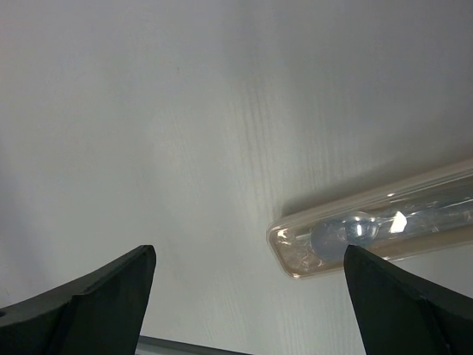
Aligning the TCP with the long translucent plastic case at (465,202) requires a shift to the right.
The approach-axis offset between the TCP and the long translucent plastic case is 0.054m.
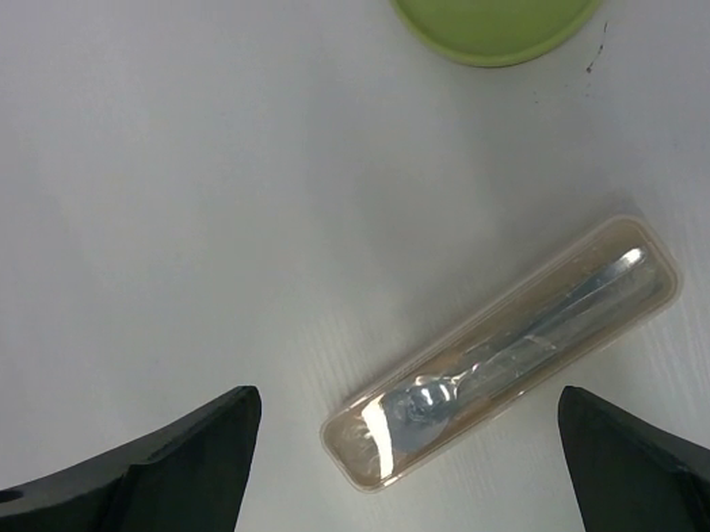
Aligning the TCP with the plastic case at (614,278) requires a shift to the right.
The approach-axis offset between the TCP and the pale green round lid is 0.191m.
